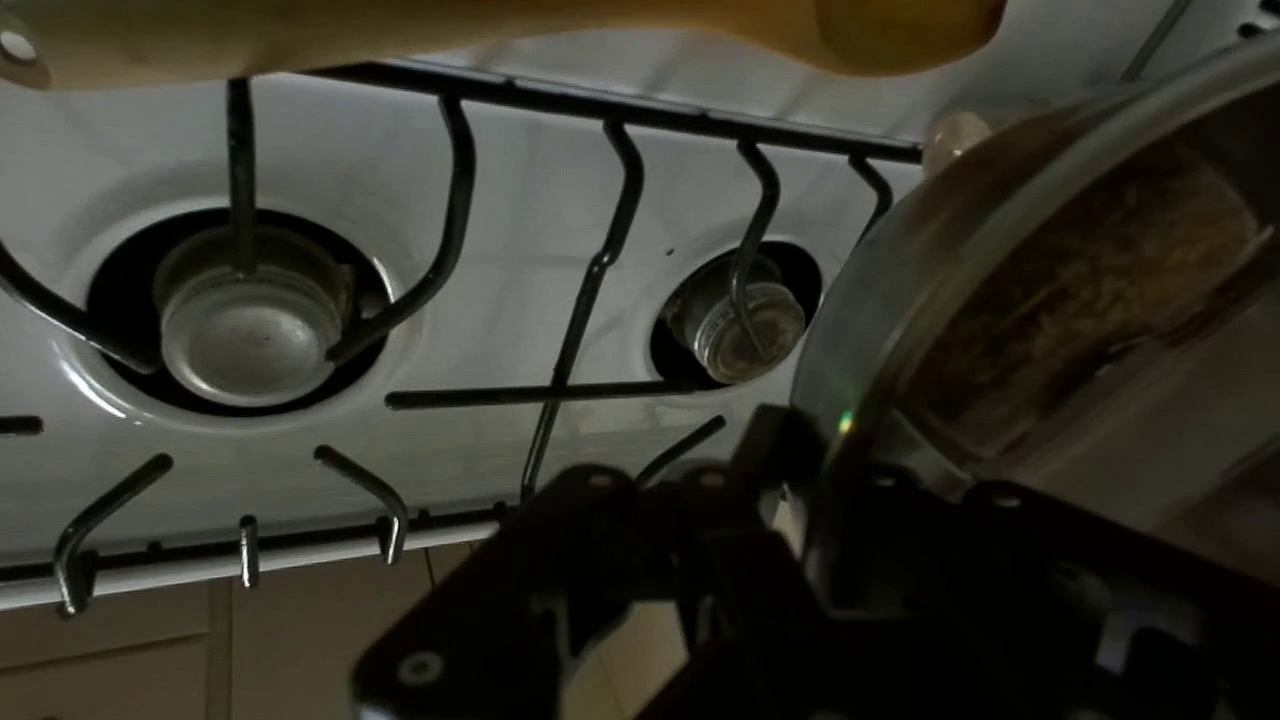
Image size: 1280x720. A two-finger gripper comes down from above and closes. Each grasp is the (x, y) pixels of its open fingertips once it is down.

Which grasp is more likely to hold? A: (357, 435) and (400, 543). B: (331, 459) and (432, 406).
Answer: A

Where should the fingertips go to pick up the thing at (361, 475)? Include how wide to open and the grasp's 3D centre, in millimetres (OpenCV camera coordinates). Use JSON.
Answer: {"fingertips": [[349, 503], [429, 460]], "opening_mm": 41, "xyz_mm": [-118, 56, 338]}

